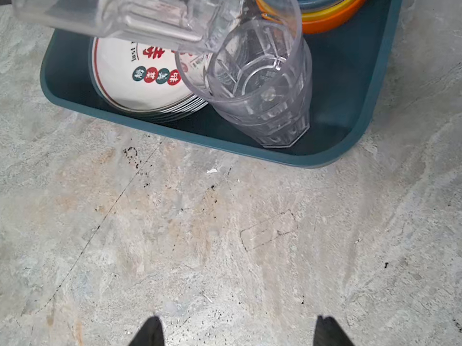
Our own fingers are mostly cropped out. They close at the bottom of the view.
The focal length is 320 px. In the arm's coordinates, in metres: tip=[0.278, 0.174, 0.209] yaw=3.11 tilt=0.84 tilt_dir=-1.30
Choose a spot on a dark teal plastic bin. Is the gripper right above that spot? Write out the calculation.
Dark teal plastic bin: at (349, 51)
Going straight down, the gripper lands at: (308, 289)
Gap right in the image ≈ 0.056 m
Gap up in the image ≈ 0.207 m
Image right, in the arm's axes = (cos(yaw), sin(yaw)) = (cos(3.11), sin(3.11)) = (-1.000, 0.032)
Image up, in the arm's axes = (-sin(yaw), cos(yaw)) = (-0.032, -1.000)
Move = gap right × image right + gap up × image up = 0.056 × (-1.000, 0.032) + 0.207 × (-0.032, -1.000) = (-0.063, -0.205) m
Goal = tip + move = (0.278, 0.174) + (-0.063, -0.205) = (0.215, -0.031) m
Length of the move = √((-0.063)² + (-0.205)²) = 0.214 m
Lined up (within 0.02 m)? 0.214 ≥ 0.02, so no
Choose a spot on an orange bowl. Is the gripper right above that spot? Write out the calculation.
Orange bowl: at (327, 23)
Going straight down, the gripper lands at: (308, 289)
Gap right in the image ≈ 0.037 m
Gap up in the image ≈ 0.207 m
Image right, in the arm's axes = (cos(yaw), sin(yaw)) = (cos(3.11), sin(3.11)) = (-1.000, 0.032)
Image up, in the arm's axes = (-sin(yaw), cos(yaw)) = (-0.032, -1.000)
Move = gap right × image right + gap up × image up = 0.037 × (-1.000, 0.032) + 0.207 × (-0.032, -1.000) = (-0.044, -0.206) m
Goal = tip + move = (0.278, 0.174) + (-0.044, -0.206) = (0.234, -0.032) m
Length of the move = √((-0.044)² + (-0.206)²) = 0.211 m
Lined up (within 0.02 m)? 0.211 ≥ 0.02, so no
